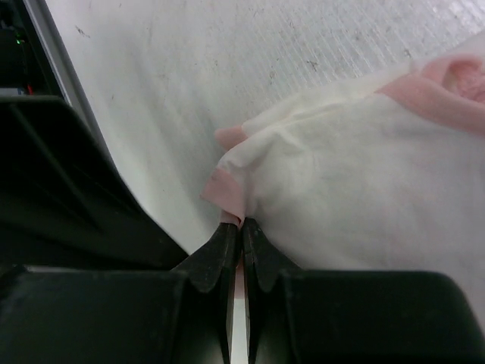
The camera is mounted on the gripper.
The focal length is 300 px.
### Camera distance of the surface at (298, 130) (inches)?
4.9 in.

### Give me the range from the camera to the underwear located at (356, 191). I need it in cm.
11.4 cm.

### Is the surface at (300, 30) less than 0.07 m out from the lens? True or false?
False.

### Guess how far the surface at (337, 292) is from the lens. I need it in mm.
32 mm.

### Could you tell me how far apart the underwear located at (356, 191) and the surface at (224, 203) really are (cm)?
6.2 cm.

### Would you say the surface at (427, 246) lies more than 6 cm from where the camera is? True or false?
True.

